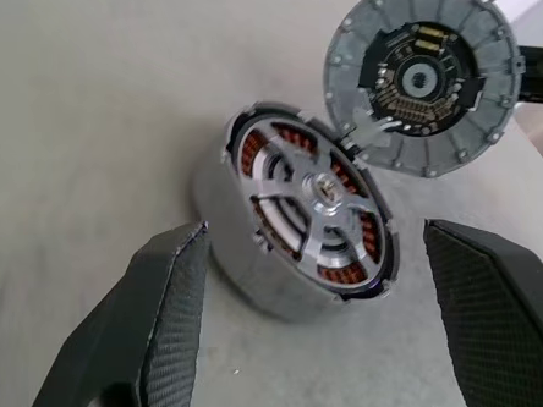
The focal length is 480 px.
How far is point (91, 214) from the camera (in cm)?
16.2
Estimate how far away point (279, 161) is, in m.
0.204
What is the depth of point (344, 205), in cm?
21.2
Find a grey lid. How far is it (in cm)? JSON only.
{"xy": [416, 0], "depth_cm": 20.4}
